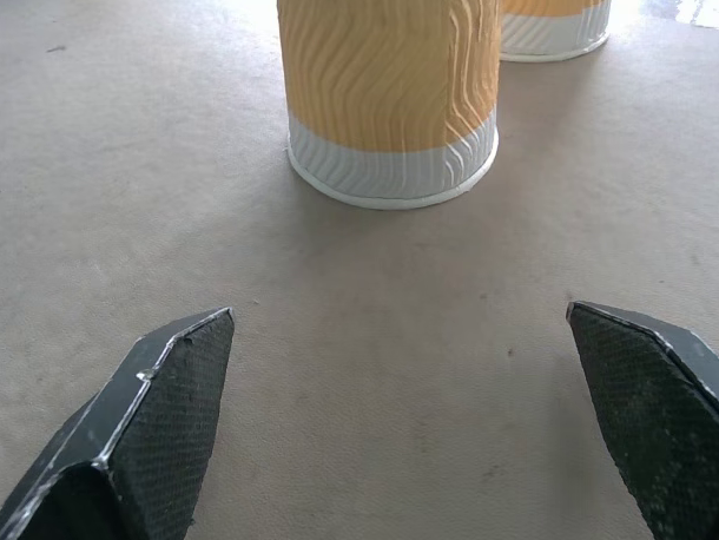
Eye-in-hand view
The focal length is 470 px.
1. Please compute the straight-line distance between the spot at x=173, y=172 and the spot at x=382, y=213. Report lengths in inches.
About 2.9 inches
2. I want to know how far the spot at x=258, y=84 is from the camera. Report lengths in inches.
About 7.6 inches
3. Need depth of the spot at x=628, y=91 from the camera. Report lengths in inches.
About 7.1 inches
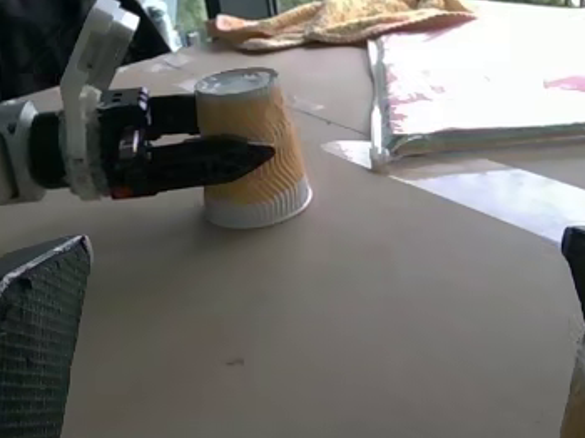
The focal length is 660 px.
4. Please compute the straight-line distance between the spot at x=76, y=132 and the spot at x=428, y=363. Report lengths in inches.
About 8.6 inches
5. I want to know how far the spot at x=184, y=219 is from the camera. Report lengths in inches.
About 16.1 inches
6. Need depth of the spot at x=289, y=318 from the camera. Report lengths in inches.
About 12.1 inches
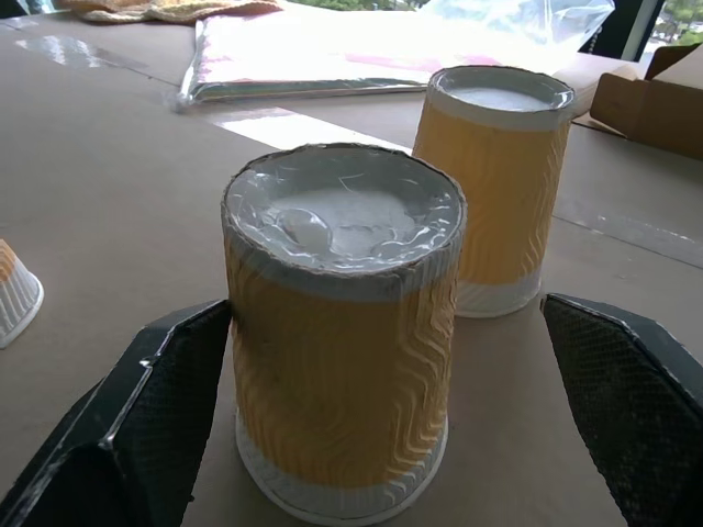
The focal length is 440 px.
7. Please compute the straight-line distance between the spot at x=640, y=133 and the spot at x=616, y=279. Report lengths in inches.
About 8.2 inches
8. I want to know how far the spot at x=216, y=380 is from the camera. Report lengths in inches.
About 3.5 inches
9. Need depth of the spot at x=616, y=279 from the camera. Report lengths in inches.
About 7.7 inches
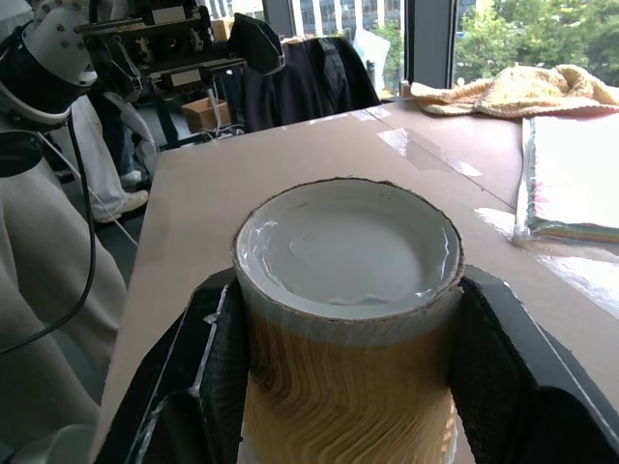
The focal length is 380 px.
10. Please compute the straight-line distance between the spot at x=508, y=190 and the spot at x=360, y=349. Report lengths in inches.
About 14.8 inches
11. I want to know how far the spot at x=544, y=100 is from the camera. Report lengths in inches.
About 20.0 inches
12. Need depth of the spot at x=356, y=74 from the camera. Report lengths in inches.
About 39.9 inches
